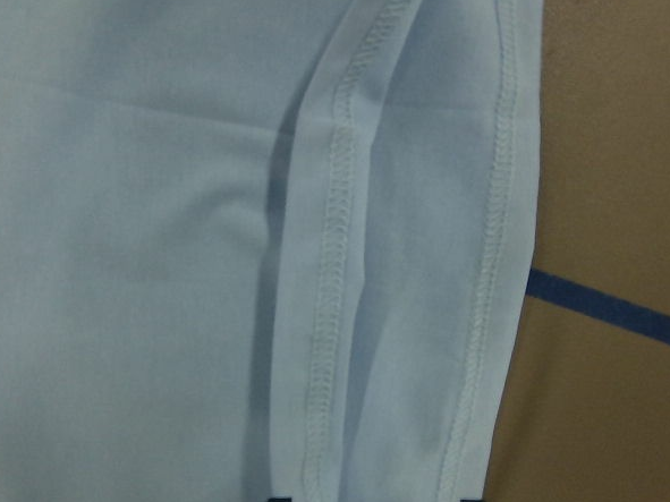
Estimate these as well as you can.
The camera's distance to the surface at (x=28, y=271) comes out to 16.9 centimeters.
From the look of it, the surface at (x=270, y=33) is 17.0 centimeters from the camera.
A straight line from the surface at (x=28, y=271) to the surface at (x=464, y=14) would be 16.6 centimeters long.
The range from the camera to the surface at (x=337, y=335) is 17.7 centimeters.
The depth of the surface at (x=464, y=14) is 17.2 centimeters.
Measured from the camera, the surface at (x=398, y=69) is 17.3 centimeters away.
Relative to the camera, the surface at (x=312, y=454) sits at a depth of 17.8 centimeters.
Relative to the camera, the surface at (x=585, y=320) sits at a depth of 19.0 centimeters.
